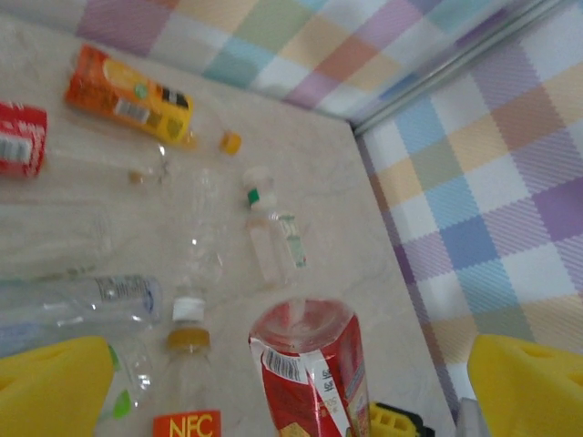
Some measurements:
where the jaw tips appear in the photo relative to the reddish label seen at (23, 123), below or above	below
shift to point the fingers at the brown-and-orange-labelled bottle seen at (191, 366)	left: 9.8 cm; down: 22.5 cm
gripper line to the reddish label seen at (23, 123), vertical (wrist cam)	up: 1.7 cm
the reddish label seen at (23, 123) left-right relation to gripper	left
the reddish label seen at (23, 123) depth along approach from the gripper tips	22.3 cm
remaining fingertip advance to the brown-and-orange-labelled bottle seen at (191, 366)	19.6 cm
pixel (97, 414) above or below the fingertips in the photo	below
